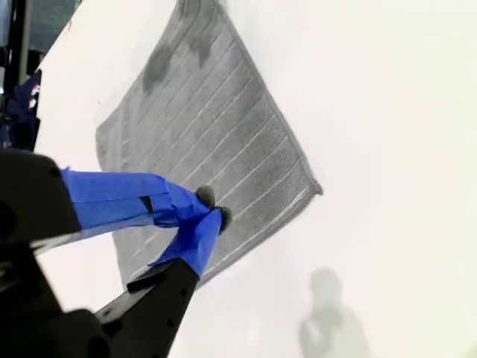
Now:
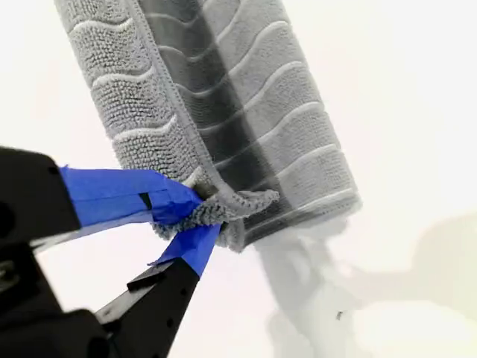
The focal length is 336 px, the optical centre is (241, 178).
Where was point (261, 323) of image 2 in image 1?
out of view
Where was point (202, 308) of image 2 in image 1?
out of view
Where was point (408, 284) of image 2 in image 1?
out of view
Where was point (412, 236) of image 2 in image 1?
out of view
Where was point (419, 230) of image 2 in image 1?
out of view
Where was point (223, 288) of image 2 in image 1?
out of view
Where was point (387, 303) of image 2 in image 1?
out of view
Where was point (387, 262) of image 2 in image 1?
out of view
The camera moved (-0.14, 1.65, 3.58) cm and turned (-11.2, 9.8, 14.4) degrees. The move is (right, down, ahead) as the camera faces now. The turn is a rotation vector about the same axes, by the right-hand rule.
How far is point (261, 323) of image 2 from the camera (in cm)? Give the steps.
Match in image 1: out of view, so can't triangulate
Estimated depth ≈ 18.8 cm
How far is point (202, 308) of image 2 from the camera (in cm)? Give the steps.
Match in image 1: out of view, so can't triangulate
Estimated depth ≈ 20.8 cm
